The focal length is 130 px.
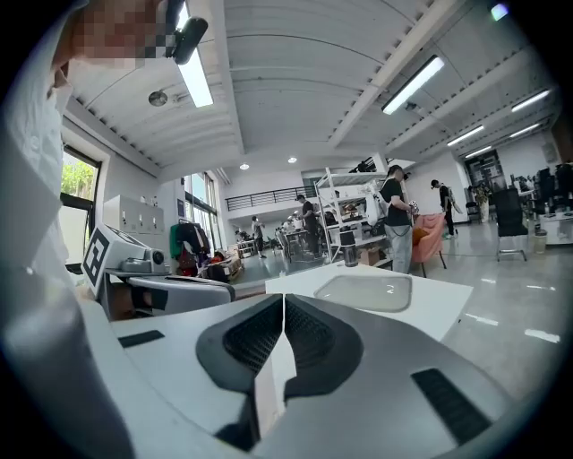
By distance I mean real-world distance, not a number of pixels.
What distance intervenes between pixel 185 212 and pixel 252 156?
250.9 cm

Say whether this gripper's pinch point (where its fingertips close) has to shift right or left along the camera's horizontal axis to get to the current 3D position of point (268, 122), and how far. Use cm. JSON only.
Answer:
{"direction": "left", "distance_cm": 29.3}

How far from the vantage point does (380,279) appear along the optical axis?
50.8 cm

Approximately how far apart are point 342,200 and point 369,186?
903 millimetres

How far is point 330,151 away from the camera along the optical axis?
2.78m

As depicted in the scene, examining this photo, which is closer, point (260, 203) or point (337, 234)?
point (337, 234)

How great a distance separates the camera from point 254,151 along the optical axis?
8.141 ft

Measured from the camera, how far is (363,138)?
2.68 meters

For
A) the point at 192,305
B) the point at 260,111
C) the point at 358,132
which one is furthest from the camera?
the point at 358,132

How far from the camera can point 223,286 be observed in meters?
0.13

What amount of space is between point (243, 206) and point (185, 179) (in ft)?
7.92

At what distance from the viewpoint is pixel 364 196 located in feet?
7.36

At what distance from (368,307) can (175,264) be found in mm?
3424

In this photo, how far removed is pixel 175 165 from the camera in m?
2.25

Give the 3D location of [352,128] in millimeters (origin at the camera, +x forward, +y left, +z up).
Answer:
(2326, -1416, 2117)

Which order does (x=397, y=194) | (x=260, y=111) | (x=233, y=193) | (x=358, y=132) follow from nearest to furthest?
1. (x=397, y=194)
2. (x=260, y=111)
3. (x=358, y=132)
4. (x=233, y=193)

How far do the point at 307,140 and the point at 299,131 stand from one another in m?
0.39

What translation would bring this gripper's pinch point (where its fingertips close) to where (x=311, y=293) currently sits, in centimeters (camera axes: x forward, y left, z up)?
(46.6, -12.2, -24.4)

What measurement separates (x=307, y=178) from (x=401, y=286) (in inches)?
226.25

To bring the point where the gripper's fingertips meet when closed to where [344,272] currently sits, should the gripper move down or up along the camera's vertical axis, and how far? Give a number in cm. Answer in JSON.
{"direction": "down", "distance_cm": 20.3}

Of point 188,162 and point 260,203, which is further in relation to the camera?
point 260,203

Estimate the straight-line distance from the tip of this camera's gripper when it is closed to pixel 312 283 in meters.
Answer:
0.64

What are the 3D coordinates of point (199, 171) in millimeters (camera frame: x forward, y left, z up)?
(2443, 1820, 1187)

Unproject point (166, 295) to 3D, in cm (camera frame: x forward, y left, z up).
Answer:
(8.7, 10.4, -5.8)

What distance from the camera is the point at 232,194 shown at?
5278 millimetres

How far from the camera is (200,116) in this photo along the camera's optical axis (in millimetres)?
1426
